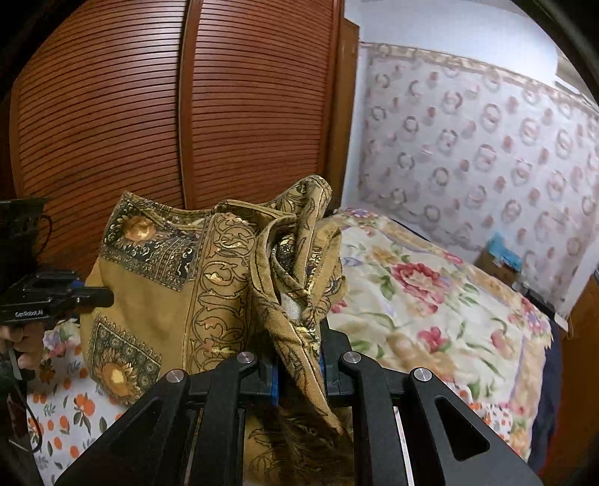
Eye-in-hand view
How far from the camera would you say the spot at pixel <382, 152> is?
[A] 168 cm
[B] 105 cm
[A] 168 cm
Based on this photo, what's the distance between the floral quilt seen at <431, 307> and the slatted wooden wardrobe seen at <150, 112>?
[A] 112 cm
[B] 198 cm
[A] 112 cm
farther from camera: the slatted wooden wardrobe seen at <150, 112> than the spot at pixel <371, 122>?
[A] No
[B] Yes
[A] No
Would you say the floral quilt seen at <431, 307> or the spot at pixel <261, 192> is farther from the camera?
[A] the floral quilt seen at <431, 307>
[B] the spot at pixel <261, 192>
[B] the spot at pixel <261, 192>
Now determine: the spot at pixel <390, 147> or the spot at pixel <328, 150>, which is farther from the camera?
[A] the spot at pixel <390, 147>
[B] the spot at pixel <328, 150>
[A] the spot at pixel <390, 147>
